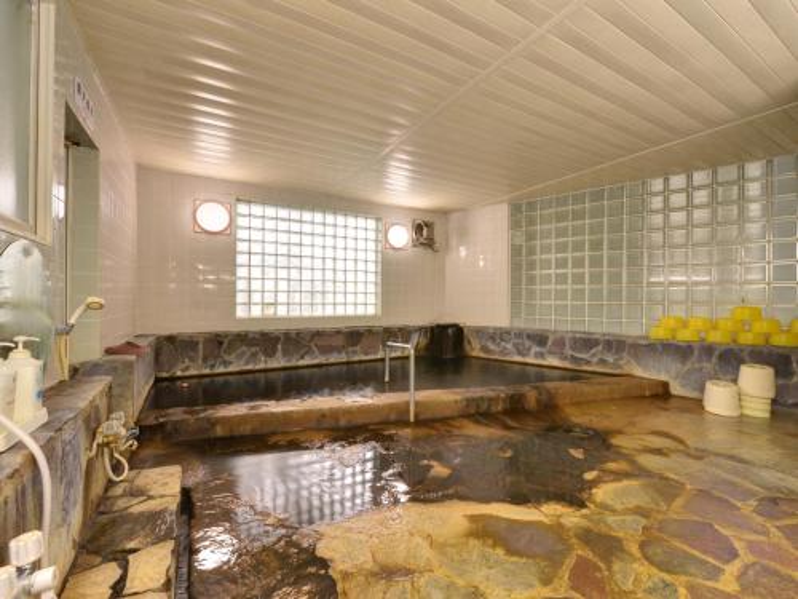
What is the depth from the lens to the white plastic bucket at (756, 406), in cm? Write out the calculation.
Edges: (740, 404), (771, 409)
Actual span across the view ≈ 34.6 cm
Span in pixels = √((771 - 740)² + (409 - 404)²) = 31 px
Focal length ≈ 390 px
Distance = focal length · actual span / span in pixels = 390 · 34.6 / 31 = 435.3 cm
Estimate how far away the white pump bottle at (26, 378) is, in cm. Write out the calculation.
Edges: (22, 335), (30, 431)
Actual span across the view ≈ 33.1 cm
Span in pixels = √((30 - 22)² + (431 - 335)²) = 96 px
Distance = focal length · actual span / span in pixels = 390 · 33.1 / 96 = 134.5 cm
